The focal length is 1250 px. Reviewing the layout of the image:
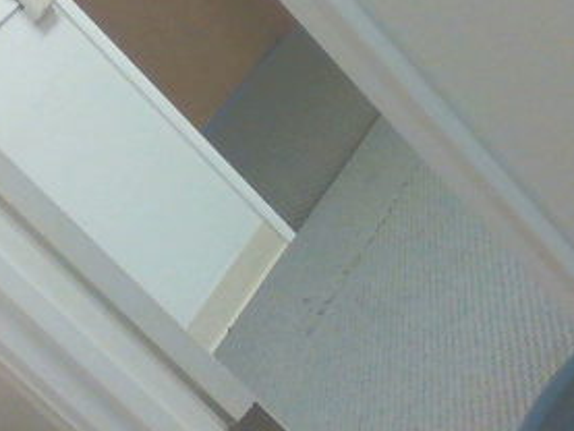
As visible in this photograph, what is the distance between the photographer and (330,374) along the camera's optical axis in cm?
242.2

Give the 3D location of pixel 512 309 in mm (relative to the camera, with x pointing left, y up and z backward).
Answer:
(-377, -158, -2116)

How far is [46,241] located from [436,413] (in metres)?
0.739

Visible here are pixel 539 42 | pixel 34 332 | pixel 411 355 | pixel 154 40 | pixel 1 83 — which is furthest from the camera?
pixel 154 40

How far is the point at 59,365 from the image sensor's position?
1.595 meters

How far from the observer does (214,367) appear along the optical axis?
1.716 m

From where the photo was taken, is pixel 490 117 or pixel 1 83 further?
pixel 1 83

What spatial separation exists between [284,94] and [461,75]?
3.285m

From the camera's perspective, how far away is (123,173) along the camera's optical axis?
9.727ft

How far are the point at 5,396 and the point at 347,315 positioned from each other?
3.484 ft

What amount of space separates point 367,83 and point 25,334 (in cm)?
86.2

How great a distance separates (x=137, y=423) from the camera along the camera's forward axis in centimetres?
160.7

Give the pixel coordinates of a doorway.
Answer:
[100,30]

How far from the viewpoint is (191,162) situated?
10.212ft

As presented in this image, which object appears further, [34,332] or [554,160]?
[34,332]

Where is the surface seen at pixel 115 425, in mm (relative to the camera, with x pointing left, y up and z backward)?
(222, -272, -1608)

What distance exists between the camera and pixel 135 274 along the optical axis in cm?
287.9

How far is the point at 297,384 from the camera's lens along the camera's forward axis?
8.159 ft
